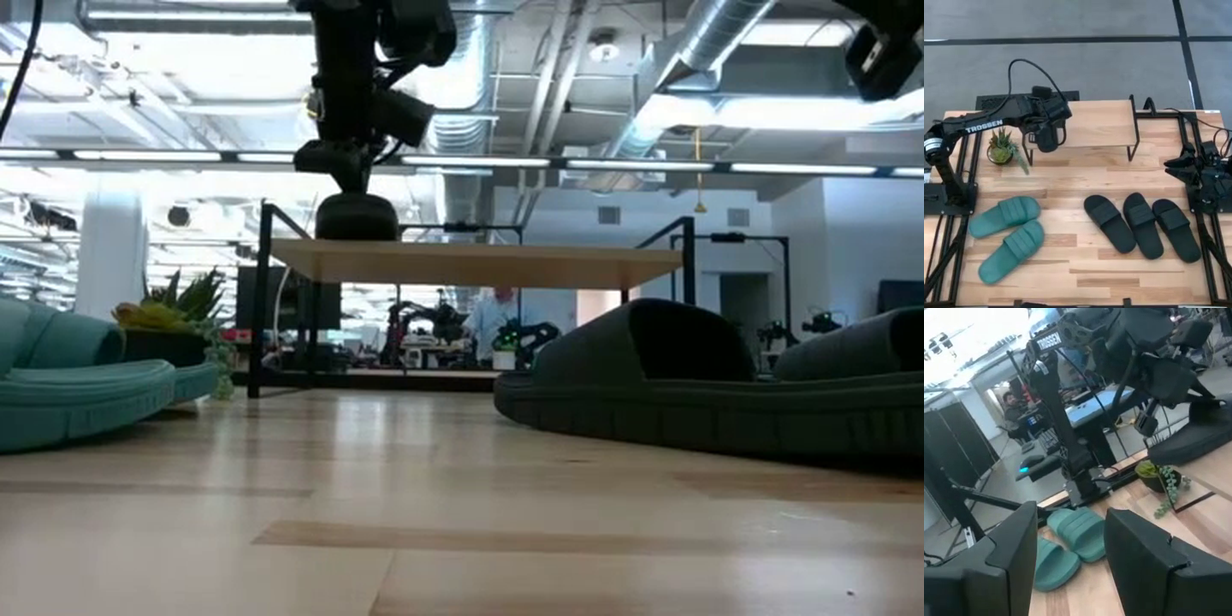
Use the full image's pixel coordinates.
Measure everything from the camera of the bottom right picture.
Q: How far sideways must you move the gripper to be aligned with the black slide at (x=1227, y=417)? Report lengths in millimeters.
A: 280 to the right
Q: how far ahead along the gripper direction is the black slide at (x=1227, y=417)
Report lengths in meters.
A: 0.340
